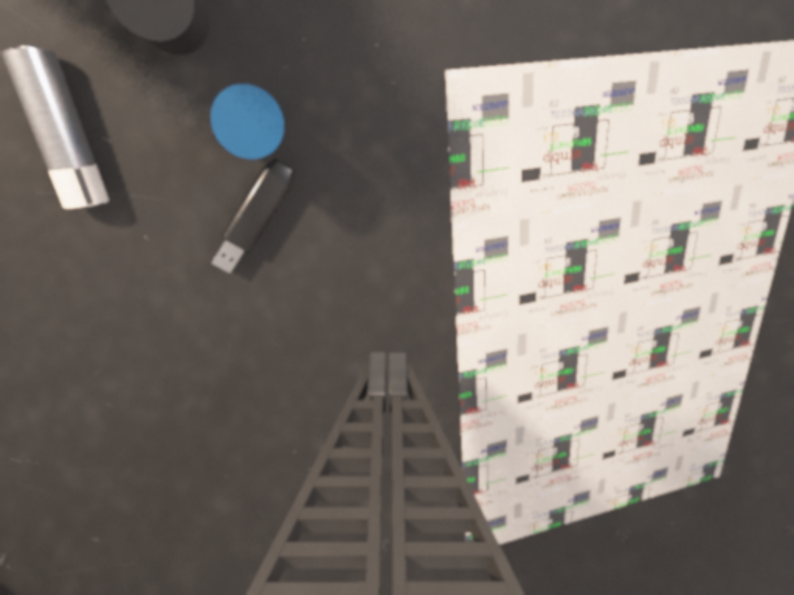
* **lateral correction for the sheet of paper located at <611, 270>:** Right 0.123 m
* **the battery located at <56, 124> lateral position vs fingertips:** Left 0.110 m
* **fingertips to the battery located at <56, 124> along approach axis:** 0.051 m
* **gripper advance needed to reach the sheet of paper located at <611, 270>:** 0.093 m
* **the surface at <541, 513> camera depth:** 0.300 m
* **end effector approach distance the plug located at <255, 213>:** 0.056 m
